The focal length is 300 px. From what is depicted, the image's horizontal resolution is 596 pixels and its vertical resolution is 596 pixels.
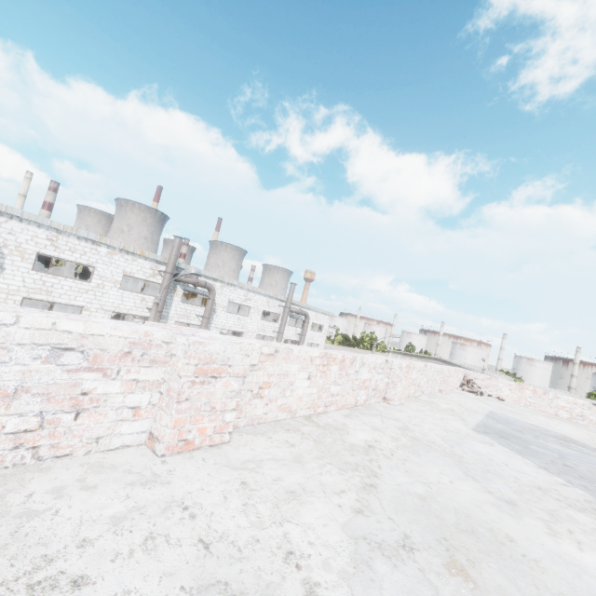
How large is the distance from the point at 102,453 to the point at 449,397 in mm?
9020

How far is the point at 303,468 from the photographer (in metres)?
2.32

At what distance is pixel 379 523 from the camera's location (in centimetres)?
187

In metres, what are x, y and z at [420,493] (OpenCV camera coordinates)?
(0.99, 1.57, 2.40)

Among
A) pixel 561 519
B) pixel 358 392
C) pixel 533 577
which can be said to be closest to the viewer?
pixel 533 577

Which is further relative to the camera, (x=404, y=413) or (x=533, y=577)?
(x=404, y=413)

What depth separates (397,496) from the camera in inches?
88.7

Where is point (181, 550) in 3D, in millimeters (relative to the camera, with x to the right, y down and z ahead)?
(-517, 1119, 1318)

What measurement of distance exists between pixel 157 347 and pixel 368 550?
5.75 feet

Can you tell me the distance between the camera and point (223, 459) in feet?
7.10

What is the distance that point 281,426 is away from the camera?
10.1ft

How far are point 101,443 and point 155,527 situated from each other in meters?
0.75

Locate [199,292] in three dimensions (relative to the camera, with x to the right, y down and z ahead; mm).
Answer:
(-8057, -420, 24438)

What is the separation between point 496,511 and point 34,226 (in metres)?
21.6

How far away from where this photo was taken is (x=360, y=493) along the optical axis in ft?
7.14

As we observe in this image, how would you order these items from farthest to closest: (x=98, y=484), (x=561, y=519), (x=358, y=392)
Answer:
(x=358, y=392)
(x=561, y=519)
(x=98, y=484)

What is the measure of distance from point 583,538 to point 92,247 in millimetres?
22306

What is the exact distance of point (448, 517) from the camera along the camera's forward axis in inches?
84.4

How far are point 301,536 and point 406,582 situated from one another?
0.54 metres

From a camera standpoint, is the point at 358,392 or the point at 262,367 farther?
the point at 358,392

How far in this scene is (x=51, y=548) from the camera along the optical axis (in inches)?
46.6

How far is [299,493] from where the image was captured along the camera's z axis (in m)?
1.98

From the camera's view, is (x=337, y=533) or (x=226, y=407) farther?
(x=226, y=407)
